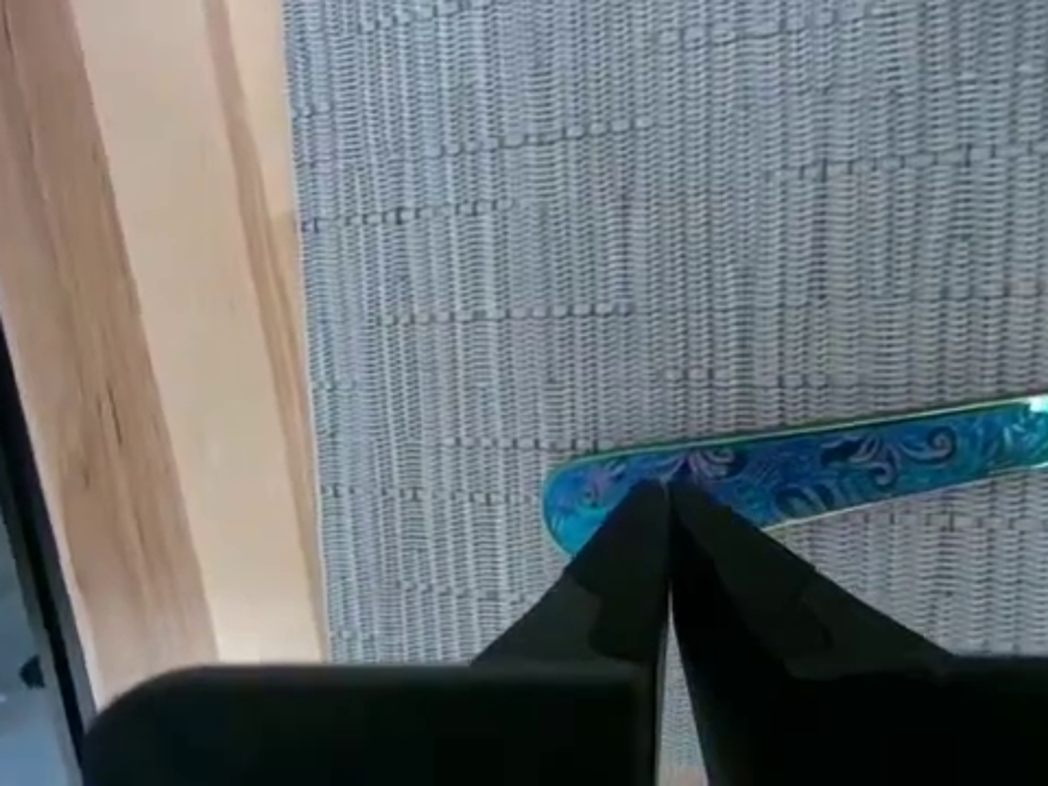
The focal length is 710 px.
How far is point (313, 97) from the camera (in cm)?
14.2
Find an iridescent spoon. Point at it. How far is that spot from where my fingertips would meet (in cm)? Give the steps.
Where the fingertips would meet: at (675, 517), depth ≈ 10.9 cm
Iridescent spoon: at (791, 477), depth ≈ 11.5 cm
Ahead = object depth − fingertip depth = 11.5 − 10.9 = 0.6 cm
Right of the fingertips ≈ 1.9 cm
Down from the fingertips ≈ -0.5 cm
Distance = √(ahead² + right² + down²) = √(0.6² + 1.9² + (-0.5)²) = 2.1 cm
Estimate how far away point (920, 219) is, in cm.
10.6
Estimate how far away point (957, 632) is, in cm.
11.2
